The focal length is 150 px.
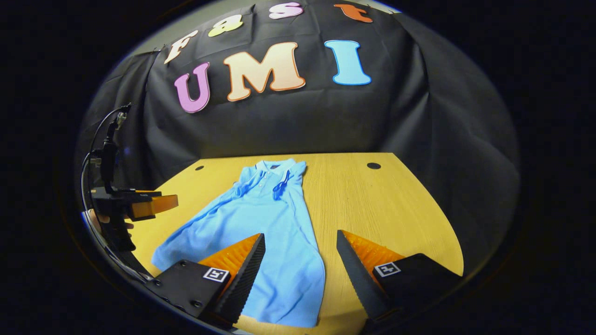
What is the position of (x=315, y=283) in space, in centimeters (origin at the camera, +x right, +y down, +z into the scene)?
(2.8, 20.7, 17.4)

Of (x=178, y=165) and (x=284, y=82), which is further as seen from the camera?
(x=178, y=165)

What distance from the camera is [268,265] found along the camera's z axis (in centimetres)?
21.5

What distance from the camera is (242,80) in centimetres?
49.2

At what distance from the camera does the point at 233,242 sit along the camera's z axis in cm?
26.1

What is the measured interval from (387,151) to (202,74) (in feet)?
3.286

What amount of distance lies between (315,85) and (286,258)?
64.7 cm

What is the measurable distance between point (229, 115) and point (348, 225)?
0.675m

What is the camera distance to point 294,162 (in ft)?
1.829

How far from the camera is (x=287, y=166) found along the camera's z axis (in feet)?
1.774

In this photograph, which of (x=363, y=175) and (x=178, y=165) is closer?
(x=363, y=175)

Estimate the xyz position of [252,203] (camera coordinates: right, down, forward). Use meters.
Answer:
(-0.123, 0.097, 0.380)

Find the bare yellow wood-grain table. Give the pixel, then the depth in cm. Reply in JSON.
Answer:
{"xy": [396, 209], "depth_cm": 29.8}

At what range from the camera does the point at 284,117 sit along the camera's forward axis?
593 millimetres

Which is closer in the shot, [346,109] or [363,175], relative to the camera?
[363,175]

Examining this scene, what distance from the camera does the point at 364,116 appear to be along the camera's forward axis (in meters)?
0.559

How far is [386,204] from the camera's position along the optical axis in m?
0.322

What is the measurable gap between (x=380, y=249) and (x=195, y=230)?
39.2 cm
